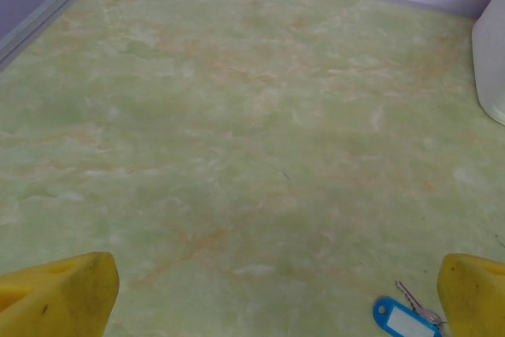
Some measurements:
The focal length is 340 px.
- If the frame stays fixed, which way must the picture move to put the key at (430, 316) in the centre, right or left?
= left
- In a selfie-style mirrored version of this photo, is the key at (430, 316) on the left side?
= yes
